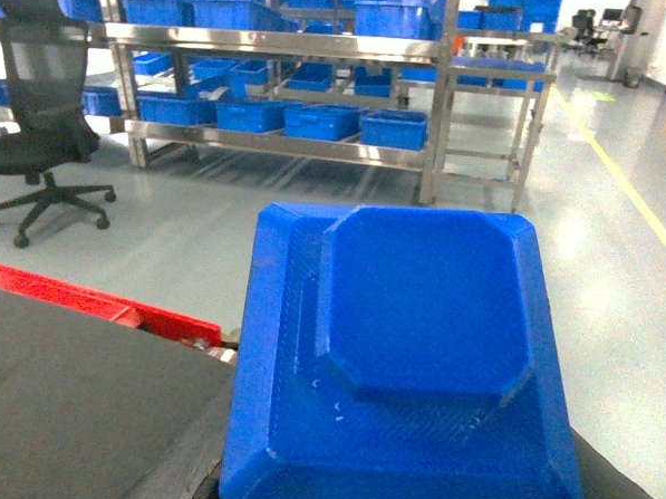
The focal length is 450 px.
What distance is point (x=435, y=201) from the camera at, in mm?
About 2859 millimetres from the camera.

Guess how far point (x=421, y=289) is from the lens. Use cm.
6.2 centimetres.

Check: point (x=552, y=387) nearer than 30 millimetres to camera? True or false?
False.

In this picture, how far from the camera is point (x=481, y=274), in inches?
Close to 2.5 inches.

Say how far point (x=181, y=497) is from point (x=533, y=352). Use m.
Estimated: 0.052 metres.

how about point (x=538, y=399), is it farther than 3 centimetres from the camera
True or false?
True.

